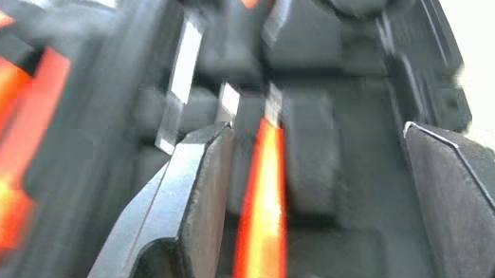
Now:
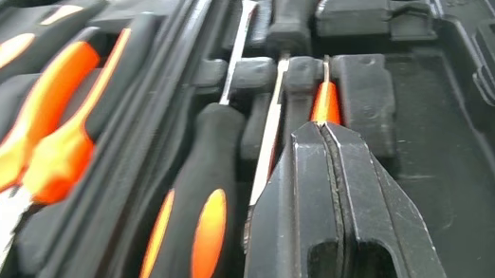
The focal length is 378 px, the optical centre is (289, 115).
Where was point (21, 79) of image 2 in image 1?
out of view
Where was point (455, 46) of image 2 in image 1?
[403, 87]
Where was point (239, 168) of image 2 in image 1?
hidden
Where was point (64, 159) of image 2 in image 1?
out of view
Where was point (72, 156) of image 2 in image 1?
[7, 216]
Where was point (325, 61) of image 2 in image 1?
[275, 100]
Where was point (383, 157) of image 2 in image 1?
[325, 215]
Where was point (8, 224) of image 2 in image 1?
out of view
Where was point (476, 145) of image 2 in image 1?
[415, 196]
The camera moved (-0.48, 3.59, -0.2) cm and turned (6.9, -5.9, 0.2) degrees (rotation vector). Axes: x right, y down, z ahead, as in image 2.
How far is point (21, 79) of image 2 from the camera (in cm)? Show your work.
Match in image 1: out of view, so can't triangulate
Depth ≈ 17.1 cm
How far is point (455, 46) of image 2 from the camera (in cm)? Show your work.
Match in image 1: (403, 87)
Lens distortion: small
With the camera's turn undone = (403, 87) rotated by (-6.9, 5.9, -0.2) degrees = (447, 132)
Disparity in y = 132 - 46 = 86 px
Pixels from centre = 132 - 115 = 17 px
Depth = (focal length · move down - pixels from centre · move ahead) / disparity = (378 · 3.59 - 17 · (-0.2)) / 86 = (1357.02 - (-3.4)) / 86 = 1360.42 / 86 = 15.8 cm
